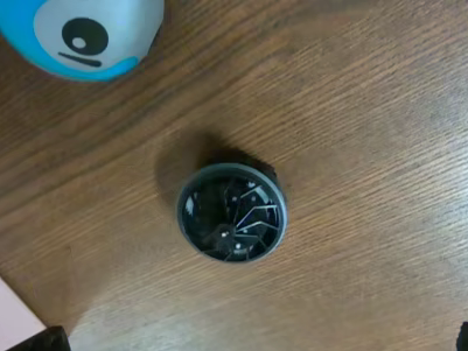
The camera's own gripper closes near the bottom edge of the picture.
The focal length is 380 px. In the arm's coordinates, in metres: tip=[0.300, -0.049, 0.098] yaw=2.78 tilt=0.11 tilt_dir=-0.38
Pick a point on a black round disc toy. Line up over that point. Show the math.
Black round disc toy: pixel (231, 211)
Going straight down, the gripper lands at: (275, 207)
Error right in the image ~ -0.020 m
Error up in the image ~ -0.002 m
Image right, in the arm's axes = (cos(yaw), sin(yaw)) = (cos(2.78), sin(2.78)) = (-0.935, 0.354)
Image up, in the arm's axes = (-sin(yaw), cos(yaw)) = (-0.354, -0.935)
Move = error right * image right + error up * image up = -0.020 * (-0.935, 0.354) + (-0.002) * (-0.354, -0.935) = (0.019, -0.005) m
Target = tip + move = (0.300, -0.049) + (0.019, -0.005) = (0.319, -0.054) m
Distance to move = sqrt(0.019**2 + (-0.005)**2) = 0.01965 m
Lined up before moving (within 0.02 m)? 0.01965 < 0.02, so yes
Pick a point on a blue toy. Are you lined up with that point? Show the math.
Blue toy: pixel (84, 39)
Going straight down, the gripper lands at: (275, 207)
Error right in the image ~ -0.062 m
Error up in the image ~ 0.071 m
Image right, in the arm's axes = (cos(yaw), sin(yaw)) = (cos(2.78), sin(2.78)) = (-0.935, 0.354)
Image up, in the arm's axes = (-sin(yaw), cos(yaw)) = (-0.354, -0.935)
Move = error right * image right + error up * image up = -0.062 * (-0.935, 0.354) + 0.071 * (-0.354, -0.935) = (0.033, -0.088) m
Target = tip + move = (0.300, -0.049) + (0.033, -0.088) = (0.333, -0.137) m
Distance to move = sqrt(0.033**2 + (-0.088)**2) = 0.094 m
Lined up (within 0.02 m)? 0.094 >= 0.02, so no
